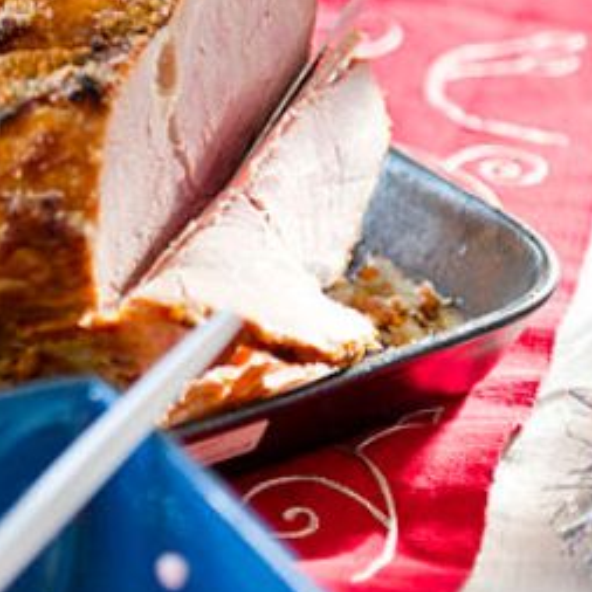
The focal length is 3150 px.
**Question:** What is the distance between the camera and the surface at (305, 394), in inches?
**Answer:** Estimated at 35.0 inches.

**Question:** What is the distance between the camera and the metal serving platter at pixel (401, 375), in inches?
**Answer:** Estimated at 36.2 inches.

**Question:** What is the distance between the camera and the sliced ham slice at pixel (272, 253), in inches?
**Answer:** Estimated at 36.4 inches.

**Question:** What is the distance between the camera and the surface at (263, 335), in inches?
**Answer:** Estimated at 34.5 inches.

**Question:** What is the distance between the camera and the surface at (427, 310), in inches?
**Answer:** Estimated at 38.6 inches.

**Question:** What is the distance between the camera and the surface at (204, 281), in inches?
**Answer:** Estimated at 34.8 inches.

